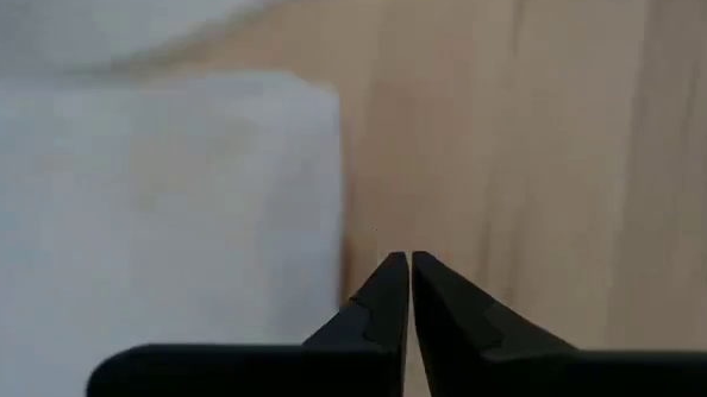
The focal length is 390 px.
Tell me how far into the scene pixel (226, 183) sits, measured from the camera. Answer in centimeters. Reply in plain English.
The z-distance from the camera to pixel (226, 183) is 11.5 cm.

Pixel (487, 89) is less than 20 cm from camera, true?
Yes

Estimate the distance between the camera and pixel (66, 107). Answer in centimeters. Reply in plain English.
The image puts pixel (66, 107) at a depth of 11.5 cm.

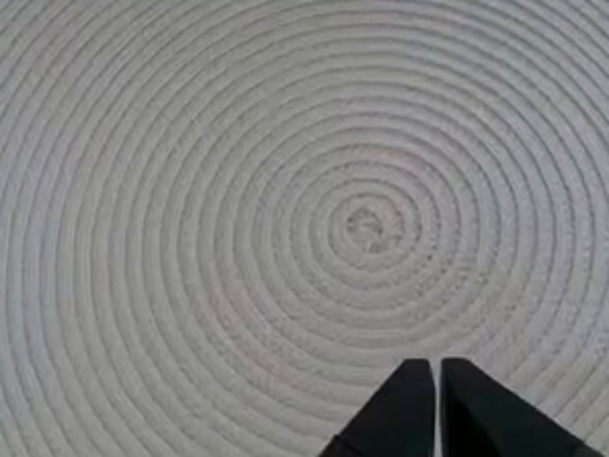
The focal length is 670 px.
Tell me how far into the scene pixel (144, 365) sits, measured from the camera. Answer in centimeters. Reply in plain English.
The z-distance from the camera to pixel (144, 365) is 20.3 cm.

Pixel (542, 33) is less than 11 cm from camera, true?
No

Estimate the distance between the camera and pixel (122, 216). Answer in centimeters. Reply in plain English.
The image puts pixel (122, 216) at a depth of 21.8 cm.

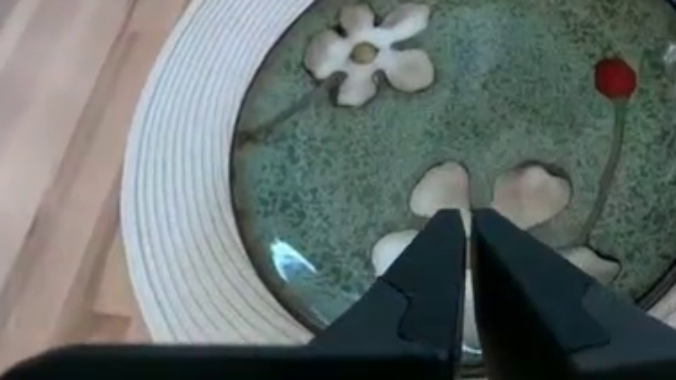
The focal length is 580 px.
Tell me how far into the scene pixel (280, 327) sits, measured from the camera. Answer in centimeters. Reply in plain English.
The z-distance from the camera to pixel (280, 327) is 25.6 cm.

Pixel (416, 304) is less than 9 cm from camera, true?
Yes

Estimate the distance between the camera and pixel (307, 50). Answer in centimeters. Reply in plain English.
The image puts pixel (307, 50) at a depth of 29.5 cm.

